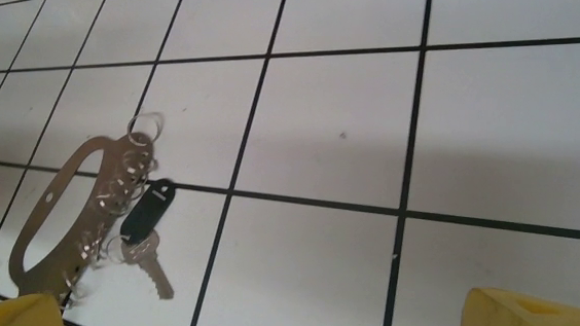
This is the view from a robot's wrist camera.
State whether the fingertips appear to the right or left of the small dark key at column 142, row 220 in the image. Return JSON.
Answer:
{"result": "right"}
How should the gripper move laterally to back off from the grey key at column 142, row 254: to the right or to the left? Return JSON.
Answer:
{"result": "right"}
